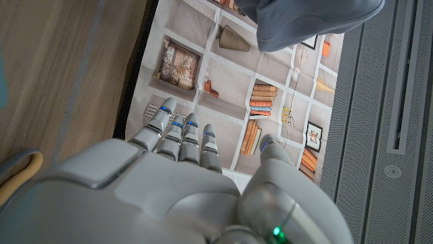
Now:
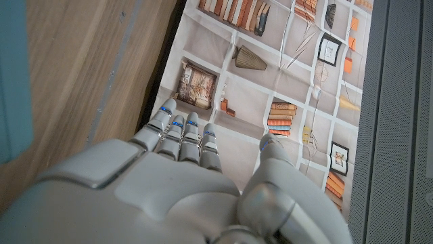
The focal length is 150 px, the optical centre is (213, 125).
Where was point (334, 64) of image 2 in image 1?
[313, 47]
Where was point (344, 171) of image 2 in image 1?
[317, 147]
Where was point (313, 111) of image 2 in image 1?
[292, 93]
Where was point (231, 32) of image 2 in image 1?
[214, 10]
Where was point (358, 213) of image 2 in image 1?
[330, 186]
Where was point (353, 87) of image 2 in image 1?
[329, 70]
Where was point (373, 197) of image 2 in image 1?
[343, 172]
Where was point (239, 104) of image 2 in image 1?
[222, 85]
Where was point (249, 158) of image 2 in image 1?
[232, 137]
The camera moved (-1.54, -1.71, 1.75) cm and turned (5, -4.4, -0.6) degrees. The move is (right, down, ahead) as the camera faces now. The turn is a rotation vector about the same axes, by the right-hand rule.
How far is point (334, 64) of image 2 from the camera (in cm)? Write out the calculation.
In image 1: (313, 47)
Lens distortion: small, but non-square pixels can throw off triangulation
Depth by eye ≈ 64.5 cm
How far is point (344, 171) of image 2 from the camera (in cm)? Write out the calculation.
In image 1: (317, 147)
Lens distortion: small
With the camera's turn undone = (317, 147) rotated by (-5, 4.4, 0.6) degrees = (337, 164)
Parallax in x = 337 - 344 = -7 px, too small to triangulate
Depth by eye ≈ 61.7 cm
